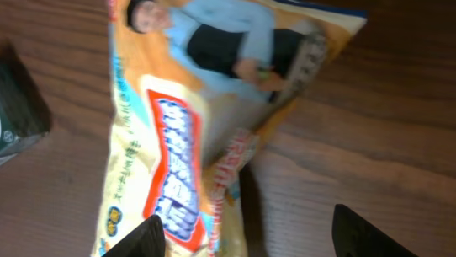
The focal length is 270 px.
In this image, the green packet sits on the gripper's left.
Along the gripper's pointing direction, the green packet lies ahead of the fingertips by 4 inches.
